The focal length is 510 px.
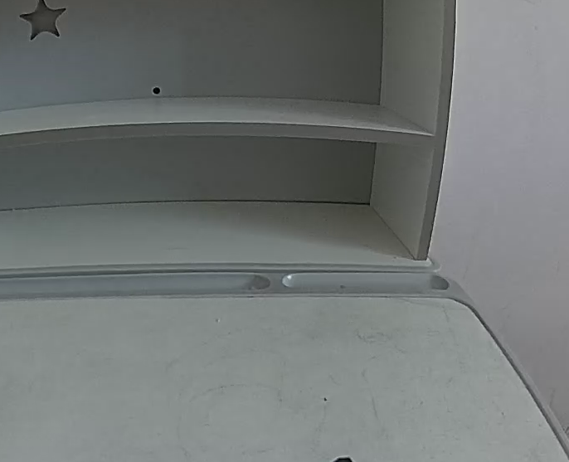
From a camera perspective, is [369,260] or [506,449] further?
[369,260]

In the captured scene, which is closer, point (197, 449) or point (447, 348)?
point (197, 449)

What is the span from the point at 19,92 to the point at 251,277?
0.33 m

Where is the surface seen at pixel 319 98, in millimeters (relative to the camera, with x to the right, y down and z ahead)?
(45, -150, 568)

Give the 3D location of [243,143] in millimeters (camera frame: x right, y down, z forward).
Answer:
(-43, -100, 575)

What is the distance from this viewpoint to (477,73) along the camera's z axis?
0.62 meters

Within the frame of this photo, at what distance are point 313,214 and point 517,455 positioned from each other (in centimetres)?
36.1

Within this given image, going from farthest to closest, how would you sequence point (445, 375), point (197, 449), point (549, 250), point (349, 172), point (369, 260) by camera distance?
1. point (549, 250)
2. point (349, 172)
3. point (369, 260)
4. point (445, 375)
5. point (197, 449)

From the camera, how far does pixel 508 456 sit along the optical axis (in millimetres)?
267

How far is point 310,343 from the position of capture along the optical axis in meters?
0.35

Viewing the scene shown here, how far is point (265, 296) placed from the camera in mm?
404

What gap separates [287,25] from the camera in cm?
53.1

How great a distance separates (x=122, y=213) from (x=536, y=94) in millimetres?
579

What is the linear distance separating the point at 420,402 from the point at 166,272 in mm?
237

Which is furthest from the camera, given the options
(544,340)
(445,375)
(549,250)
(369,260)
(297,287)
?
(544,340)

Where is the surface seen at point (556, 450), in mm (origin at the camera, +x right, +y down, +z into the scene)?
(185, 124, 274)

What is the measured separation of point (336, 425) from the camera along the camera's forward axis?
0.28m

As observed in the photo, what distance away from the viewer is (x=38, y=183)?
546 mm

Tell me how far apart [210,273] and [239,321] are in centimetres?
7.7

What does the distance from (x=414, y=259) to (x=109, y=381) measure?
0.32m

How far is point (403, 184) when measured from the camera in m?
0.53

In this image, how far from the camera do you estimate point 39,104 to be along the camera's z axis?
0.51 metres

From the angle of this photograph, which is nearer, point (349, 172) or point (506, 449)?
point (506, 449)
